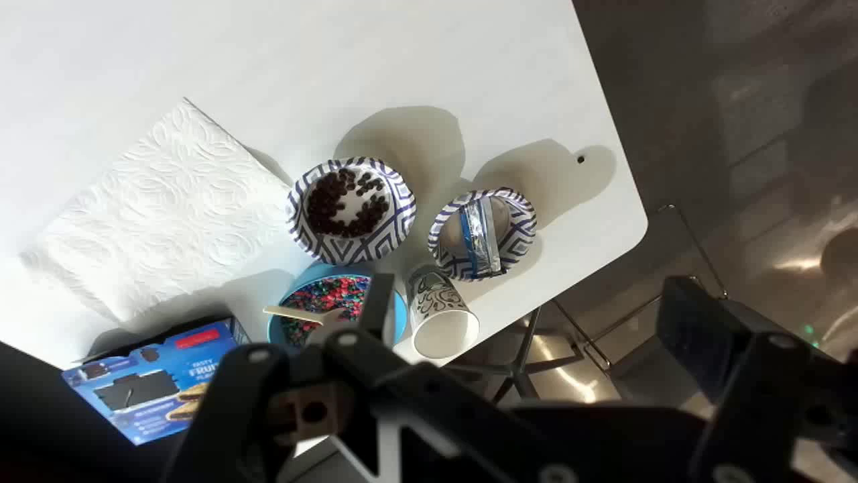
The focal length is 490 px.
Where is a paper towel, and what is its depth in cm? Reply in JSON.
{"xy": [153, 237], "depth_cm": 55.8}
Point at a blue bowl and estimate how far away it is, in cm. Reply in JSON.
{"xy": [320, 270], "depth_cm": 61.2}
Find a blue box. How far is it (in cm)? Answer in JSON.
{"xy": [141, 386], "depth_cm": 62.7}
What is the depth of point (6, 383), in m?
1.03
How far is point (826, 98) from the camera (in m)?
1.75
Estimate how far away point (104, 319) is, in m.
0.60
